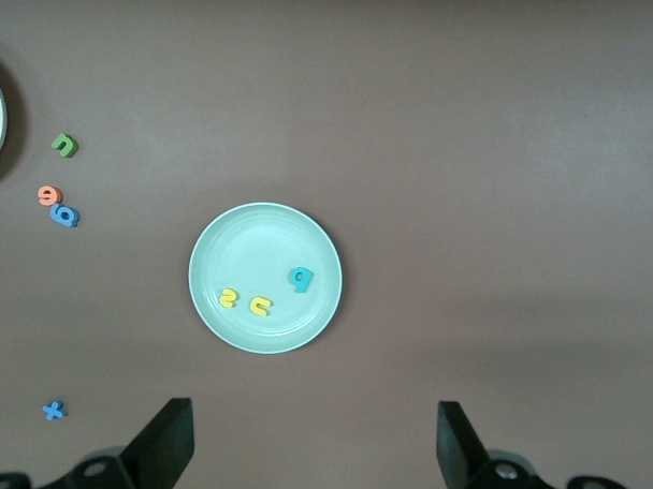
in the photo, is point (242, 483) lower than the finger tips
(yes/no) yes
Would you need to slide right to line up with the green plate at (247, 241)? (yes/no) no
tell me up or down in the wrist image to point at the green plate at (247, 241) up
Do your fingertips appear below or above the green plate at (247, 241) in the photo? below
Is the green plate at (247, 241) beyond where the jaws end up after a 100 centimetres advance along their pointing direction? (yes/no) no
